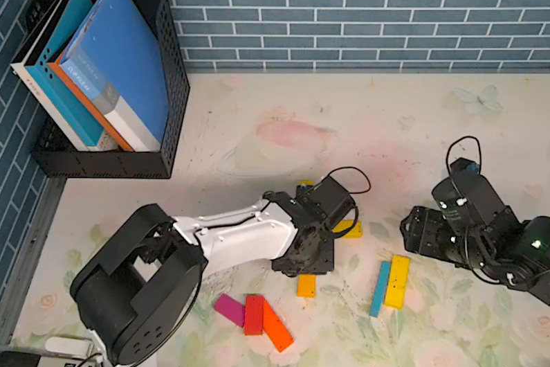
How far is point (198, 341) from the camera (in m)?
0.845
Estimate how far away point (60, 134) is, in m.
0.952
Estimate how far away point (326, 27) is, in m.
1.180
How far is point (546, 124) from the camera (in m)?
1.153
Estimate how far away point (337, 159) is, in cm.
107.9
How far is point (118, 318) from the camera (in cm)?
47.2
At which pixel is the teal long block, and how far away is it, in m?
(382, 280), 0.877 m
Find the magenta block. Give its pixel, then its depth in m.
(225, 306), 0.872 m
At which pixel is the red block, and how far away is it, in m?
(254, 318), 0.843 m
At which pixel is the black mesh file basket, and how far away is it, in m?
(55, 150), 1.053 m
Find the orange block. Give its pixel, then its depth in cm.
(275, 329), 85.1 cm
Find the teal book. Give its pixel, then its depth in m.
(33, 64), 0.815 m
